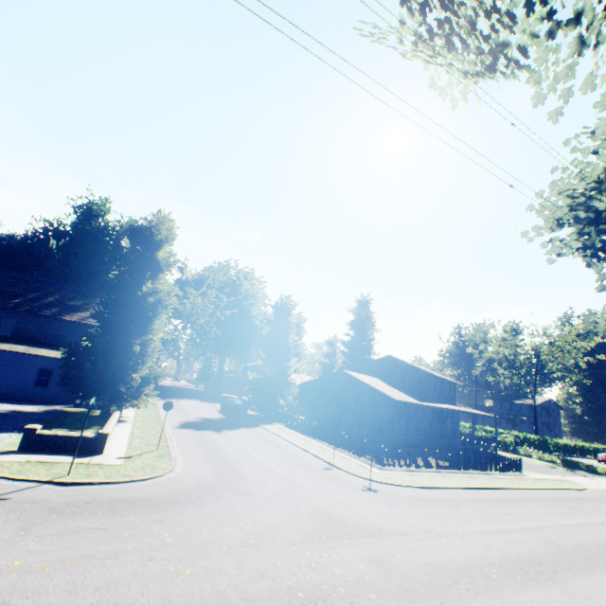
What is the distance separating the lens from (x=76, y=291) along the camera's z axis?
3350 centimetres

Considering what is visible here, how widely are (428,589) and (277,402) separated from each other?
31.0 meters

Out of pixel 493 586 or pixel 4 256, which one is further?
pixel 4 256

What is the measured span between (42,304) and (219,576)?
33.6 m

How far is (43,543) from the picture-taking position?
6.54 metres

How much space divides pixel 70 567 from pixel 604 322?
109749 millimetres

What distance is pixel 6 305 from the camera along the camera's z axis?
90.4 feet

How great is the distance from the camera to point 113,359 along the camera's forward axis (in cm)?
2100

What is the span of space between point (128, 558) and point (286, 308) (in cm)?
3350

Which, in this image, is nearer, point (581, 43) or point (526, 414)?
point (581, 43)

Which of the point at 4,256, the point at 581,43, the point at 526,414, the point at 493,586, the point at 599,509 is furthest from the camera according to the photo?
the point at 526,414

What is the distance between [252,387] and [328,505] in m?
27.2

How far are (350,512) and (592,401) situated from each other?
319 ft

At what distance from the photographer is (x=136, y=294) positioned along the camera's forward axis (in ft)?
71.8

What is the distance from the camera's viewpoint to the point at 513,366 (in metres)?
59.4

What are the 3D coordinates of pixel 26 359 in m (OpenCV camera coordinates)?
(-21.68, 4.41, 23.72)

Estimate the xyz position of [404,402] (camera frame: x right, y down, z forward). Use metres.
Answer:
(10.79, 10.59, 32.12)

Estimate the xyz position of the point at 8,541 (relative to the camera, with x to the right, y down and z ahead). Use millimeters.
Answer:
(-6259, 5053, 6430)

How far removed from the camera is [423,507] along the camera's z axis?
1272cm

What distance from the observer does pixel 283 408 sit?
36.7m

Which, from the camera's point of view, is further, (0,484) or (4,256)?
(4,256)

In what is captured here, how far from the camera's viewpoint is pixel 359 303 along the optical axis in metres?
64.4

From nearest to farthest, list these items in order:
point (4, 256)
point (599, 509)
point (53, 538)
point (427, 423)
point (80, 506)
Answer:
point (53, 538), point (80, 506), point (599, 509), point (427, 423), point (4, 256)
